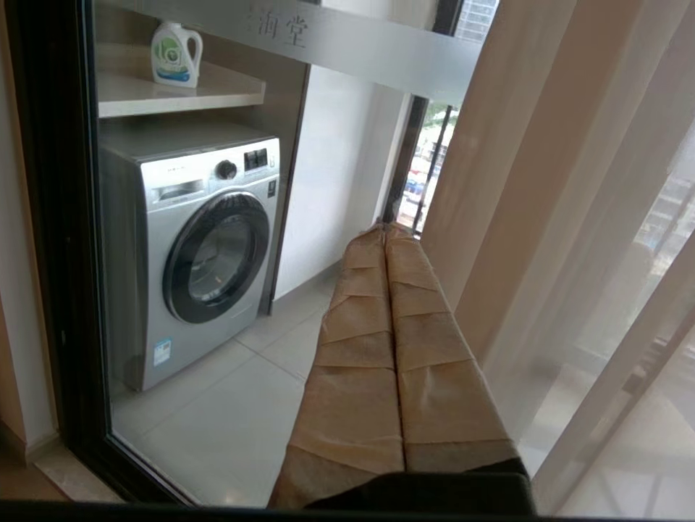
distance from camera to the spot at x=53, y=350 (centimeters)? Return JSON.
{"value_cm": 114.3}

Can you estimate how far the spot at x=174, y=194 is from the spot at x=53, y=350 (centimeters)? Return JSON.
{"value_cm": 49.5}

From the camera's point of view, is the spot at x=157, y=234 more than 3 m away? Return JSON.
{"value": false}

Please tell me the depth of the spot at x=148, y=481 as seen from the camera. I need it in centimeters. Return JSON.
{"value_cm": 120.9}

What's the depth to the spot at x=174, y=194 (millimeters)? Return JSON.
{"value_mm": 1281}

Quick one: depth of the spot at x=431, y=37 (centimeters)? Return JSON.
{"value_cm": 51.8}

